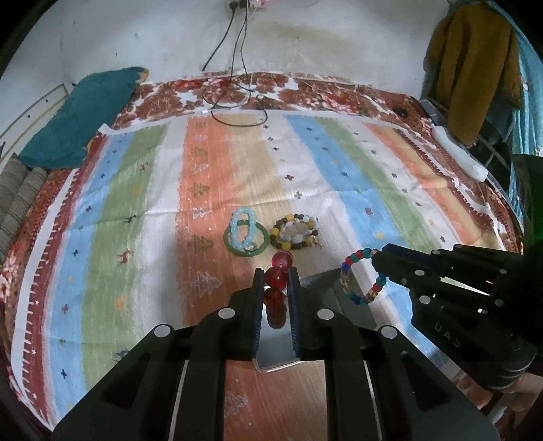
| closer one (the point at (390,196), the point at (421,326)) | the point at (421,326) |
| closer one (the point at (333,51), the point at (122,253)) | the point at (122,253) |
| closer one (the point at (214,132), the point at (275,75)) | the point at (214,132) |
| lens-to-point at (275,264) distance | 13 centimeters |
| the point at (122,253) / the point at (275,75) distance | 93 centimeters |
